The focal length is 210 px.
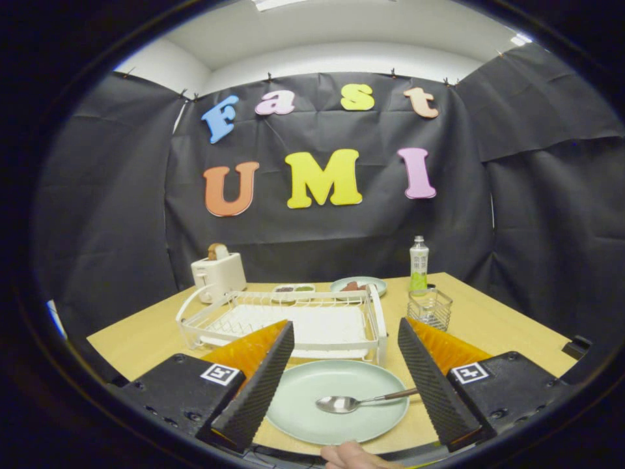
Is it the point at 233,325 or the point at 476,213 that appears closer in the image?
the point at 233,325

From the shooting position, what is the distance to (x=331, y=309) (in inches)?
21.07

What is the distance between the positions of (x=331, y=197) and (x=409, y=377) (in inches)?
32.84

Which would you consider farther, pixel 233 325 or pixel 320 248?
pixel 320 248

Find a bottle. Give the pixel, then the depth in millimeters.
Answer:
(418, 264), 561 millimeters

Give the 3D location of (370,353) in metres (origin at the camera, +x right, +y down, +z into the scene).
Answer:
(0.096, 0.248, 0.312)

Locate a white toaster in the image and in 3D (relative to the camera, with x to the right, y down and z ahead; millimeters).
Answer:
[219, 275], at (-302, 143, 610)

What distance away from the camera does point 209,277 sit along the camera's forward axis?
59.9 centimetres

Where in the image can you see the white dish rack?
(328, 325)

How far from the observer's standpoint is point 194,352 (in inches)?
12.37

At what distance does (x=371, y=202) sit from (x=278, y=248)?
1.579 ft

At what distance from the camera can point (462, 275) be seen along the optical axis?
0.83 meters

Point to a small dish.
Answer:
(293, 288)

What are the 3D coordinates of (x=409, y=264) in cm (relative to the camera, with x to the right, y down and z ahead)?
(44.1, 16.1, 88.6)

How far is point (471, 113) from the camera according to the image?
2.444 feet

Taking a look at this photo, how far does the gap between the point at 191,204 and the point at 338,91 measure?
105.3cm

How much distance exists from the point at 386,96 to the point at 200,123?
1.08 meters

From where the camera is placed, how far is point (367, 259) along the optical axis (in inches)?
35.78

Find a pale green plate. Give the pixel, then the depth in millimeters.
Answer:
[325,380], 247 millimeters

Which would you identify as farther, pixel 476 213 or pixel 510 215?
pixel 476 213

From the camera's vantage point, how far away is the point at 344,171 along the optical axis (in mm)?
920

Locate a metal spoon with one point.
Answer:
(354, 402)

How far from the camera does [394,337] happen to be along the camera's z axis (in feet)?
1.18
